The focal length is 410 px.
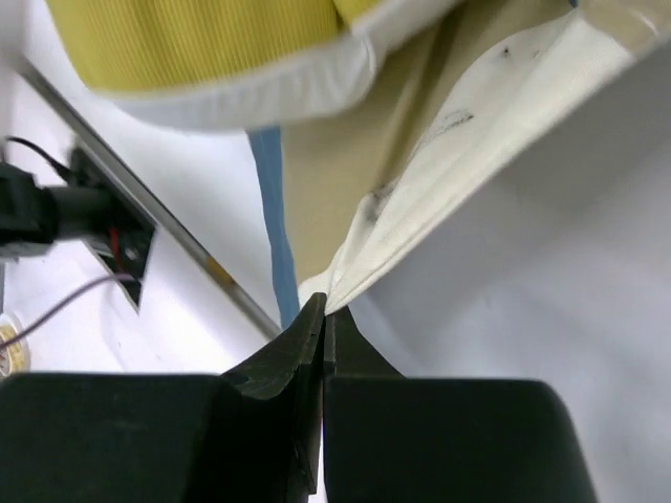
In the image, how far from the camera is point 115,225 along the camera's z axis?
0.479 meters

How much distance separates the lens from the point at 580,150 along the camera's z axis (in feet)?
0.667

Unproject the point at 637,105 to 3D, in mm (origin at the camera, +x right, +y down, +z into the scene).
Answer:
(135, -66, 187)

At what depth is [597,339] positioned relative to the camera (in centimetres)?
21.1

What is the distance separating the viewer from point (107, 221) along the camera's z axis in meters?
0.474

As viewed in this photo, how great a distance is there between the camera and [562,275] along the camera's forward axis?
217 millimetres

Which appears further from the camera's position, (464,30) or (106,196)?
(106,196)

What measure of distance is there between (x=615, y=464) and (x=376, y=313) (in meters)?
0.158

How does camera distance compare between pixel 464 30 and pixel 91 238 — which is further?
pixel 91 238

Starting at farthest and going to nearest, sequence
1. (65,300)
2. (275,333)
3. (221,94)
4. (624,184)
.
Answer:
1. (65,300)
2. (275,333)
3. (624,184)
4. (221,94)

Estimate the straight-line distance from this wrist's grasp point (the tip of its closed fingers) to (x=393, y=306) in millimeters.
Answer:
140

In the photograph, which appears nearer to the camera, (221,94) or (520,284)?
(221,94)

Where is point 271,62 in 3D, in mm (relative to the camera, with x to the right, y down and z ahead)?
(-25, -62, 136)

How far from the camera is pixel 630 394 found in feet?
0.676

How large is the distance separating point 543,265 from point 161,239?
36.5 centimetres

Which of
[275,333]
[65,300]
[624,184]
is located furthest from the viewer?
[65,300]

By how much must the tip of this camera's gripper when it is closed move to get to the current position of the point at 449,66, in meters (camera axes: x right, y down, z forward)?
(0.051, -0.099, 0.030)

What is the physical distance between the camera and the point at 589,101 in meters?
0.198

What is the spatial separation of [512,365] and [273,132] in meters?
0.224

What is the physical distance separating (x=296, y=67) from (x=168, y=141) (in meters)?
0.314

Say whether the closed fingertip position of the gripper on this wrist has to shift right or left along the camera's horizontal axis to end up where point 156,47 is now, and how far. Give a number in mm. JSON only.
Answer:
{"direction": "left", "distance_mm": 55}

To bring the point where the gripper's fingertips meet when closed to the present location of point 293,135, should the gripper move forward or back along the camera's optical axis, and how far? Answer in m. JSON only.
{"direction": "forward", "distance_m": 0.075}

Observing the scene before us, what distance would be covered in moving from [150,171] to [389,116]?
0.333m

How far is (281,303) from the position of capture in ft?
1.103

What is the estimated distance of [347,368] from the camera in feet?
0.262

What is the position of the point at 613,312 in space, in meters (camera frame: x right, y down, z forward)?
(0.135, 0.032, 0.205)

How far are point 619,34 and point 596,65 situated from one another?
0.011 m
